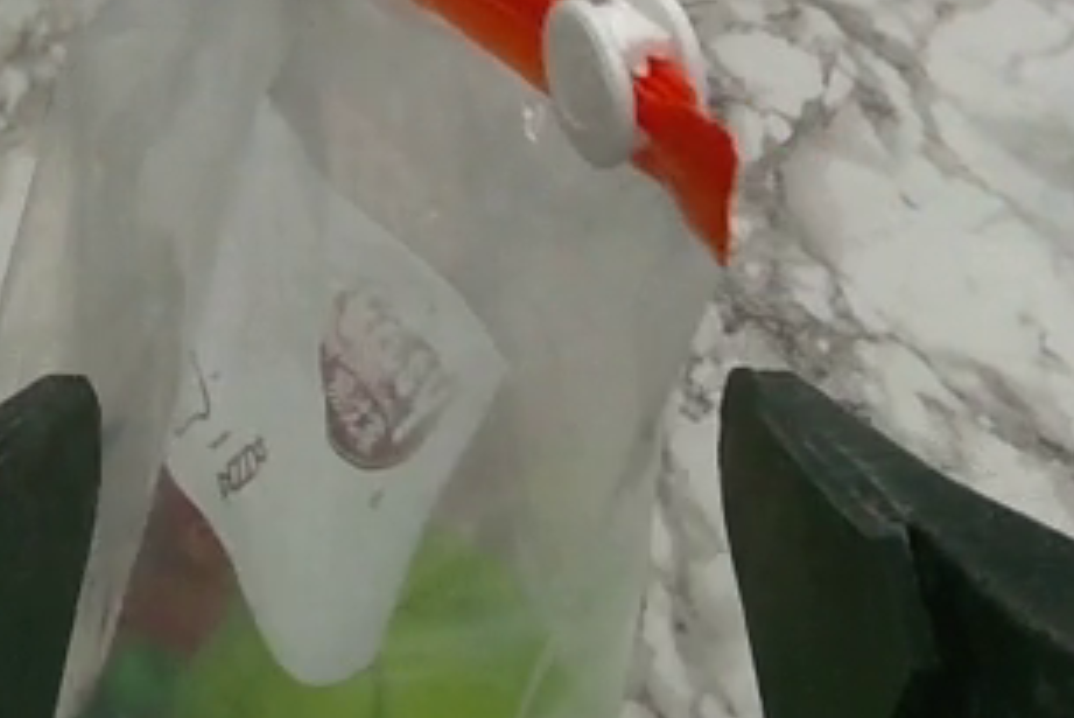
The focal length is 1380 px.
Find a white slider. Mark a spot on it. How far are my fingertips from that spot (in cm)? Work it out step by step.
Where the fingertips would meet: at (408, 393), depth ≈ 14.9 cm
White slider: at (599, 43), depth ≈ 11.9 cm
Forward = object depth - fingertip depth = 11.9 - 14.9 = -3.0 cm
Right of the fingertips ≈ 1.8 cm
Down from the fingertips ≈ -3.4 cm
Distance = sqrt(forward^2 + right^2 + down^2) = sqrt((-3.0)^2 + 1.8^2 + (-3.4)^2) = 4.9 cm
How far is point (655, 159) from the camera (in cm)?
11.9
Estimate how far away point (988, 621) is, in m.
0.080
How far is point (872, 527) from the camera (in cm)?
9.8
